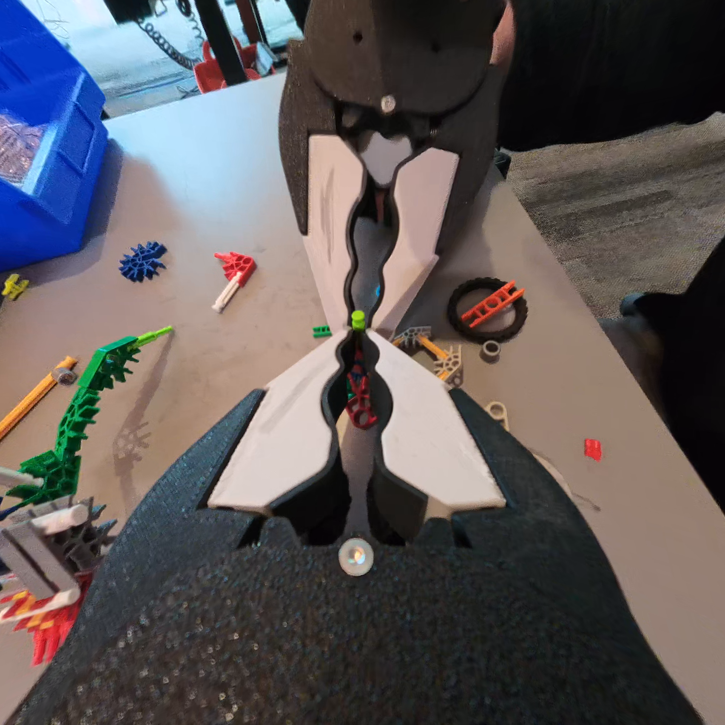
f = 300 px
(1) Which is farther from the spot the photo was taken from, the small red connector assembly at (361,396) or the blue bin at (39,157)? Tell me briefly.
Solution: The blue bin is the farther one.
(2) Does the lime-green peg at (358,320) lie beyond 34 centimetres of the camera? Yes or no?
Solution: no
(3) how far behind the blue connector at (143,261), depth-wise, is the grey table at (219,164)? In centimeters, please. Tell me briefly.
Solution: by 5.0 centimetres
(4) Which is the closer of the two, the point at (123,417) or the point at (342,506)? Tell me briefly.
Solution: It's the point at (342,506).
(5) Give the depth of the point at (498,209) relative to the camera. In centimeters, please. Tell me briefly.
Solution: About 22.2 centimetres from the camera.
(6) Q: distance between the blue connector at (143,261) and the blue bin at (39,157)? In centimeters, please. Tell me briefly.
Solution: Somewhere around 10.8 centimetres.
